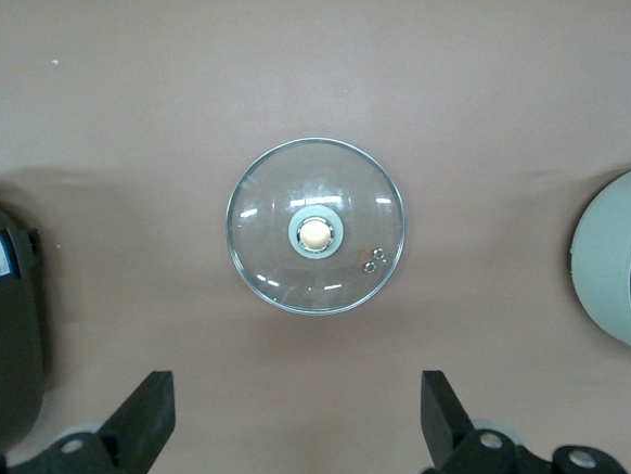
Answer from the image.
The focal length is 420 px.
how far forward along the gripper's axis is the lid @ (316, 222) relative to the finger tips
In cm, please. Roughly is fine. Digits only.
35

